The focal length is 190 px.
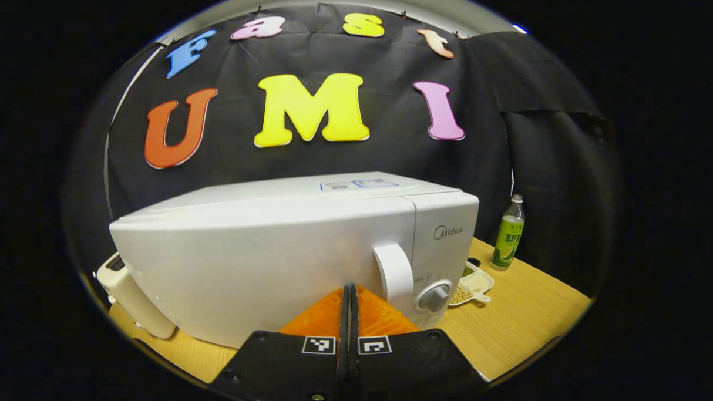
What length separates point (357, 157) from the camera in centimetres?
54.7

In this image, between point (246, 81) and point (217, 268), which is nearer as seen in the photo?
point (217, 268)

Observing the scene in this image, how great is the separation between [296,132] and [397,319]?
0.542m

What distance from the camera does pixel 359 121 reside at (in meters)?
0.534

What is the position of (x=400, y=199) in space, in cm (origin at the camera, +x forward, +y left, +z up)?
(13.2, -3.2, 0.1)

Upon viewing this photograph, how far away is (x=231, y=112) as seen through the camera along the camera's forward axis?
1.336 feet

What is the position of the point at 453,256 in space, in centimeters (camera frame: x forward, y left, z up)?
(14.3, -8.6, -5.6)

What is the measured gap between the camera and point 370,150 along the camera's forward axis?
0.553m

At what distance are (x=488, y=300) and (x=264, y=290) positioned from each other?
34.2cm

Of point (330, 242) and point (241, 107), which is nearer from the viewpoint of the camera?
point (330, 242)

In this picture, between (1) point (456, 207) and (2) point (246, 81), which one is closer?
(1) point (456, 207)

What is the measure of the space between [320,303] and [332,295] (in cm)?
1.5

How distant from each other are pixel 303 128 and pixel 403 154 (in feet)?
1.052

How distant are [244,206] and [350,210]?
0.079 metres

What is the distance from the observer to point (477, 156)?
0.608 meters

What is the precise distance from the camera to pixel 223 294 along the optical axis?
10.5cm

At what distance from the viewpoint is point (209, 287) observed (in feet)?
0.332

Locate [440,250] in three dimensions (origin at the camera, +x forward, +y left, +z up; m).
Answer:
(0.138, -0.069, -0.046)

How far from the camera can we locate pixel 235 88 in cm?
39.3

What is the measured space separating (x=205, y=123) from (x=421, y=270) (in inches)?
25.53

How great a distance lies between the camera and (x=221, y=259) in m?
0.101

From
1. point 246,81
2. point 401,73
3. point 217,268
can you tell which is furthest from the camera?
point 401,73

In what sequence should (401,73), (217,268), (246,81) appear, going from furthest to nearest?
(401,73) → (246,81) → (217,268)
